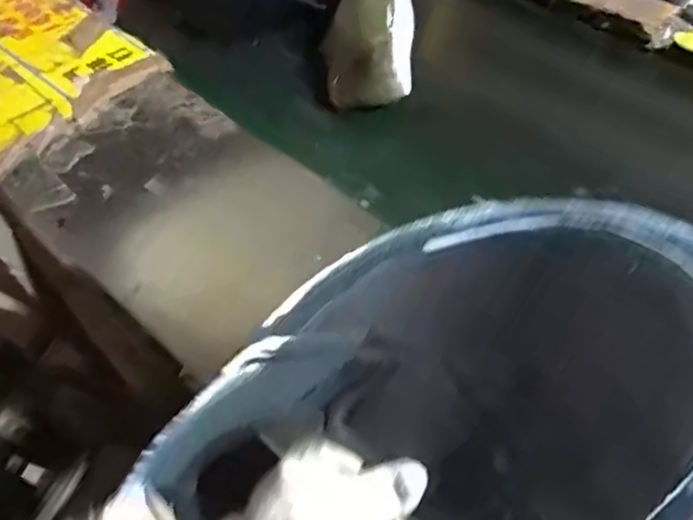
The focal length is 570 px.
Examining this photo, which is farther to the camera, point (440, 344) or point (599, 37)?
point (599, 37)

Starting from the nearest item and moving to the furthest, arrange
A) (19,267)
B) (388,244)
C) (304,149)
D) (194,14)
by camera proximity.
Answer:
1. (388,244)
2. (19,267)
3. (194,14)
4. (304,149)

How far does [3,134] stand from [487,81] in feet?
1.96

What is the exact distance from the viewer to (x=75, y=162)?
56.4 cm

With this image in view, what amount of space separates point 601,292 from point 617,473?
3.23 inches

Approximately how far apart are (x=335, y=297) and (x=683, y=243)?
0.445ft

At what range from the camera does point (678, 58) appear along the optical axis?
0.70 meters

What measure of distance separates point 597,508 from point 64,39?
2.383ft

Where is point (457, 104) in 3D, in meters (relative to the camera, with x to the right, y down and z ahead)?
(0.158, -0.218, 0.823)

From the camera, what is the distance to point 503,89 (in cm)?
79.8

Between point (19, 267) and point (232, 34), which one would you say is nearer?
point (19, 267)

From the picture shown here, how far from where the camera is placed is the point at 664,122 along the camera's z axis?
27.27 inches

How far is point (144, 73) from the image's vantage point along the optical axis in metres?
0.65

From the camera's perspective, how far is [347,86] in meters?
0.62

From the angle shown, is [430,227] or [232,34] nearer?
[430,227]

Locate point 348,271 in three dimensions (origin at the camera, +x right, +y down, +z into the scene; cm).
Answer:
(0.1, 0.5, 23.2)

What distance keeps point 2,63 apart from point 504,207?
63.4cm

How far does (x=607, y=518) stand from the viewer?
24.5 cm

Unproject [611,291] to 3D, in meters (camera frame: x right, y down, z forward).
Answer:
(0.110, 0.014, 0.235)

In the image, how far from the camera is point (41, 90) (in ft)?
2.02

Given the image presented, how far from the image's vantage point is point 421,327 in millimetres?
253

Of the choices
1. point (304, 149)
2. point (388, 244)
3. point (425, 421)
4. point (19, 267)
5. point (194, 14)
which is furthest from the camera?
point (304, 149)

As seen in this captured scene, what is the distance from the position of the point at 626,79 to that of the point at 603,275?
598 mm
